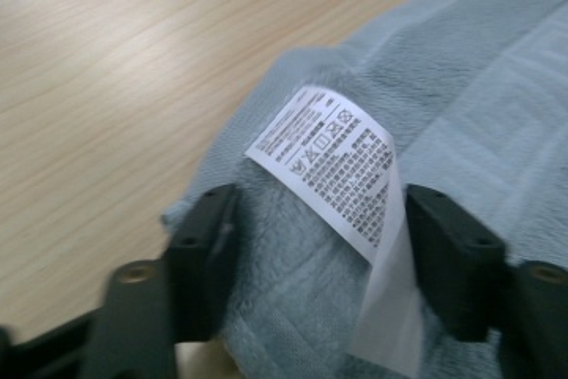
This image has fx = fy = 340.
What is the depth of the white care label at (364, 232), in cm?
10.9
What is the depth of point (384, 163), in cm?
10.7
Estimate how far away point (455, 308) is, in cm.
7.2
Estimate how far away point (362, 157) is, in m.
0.106
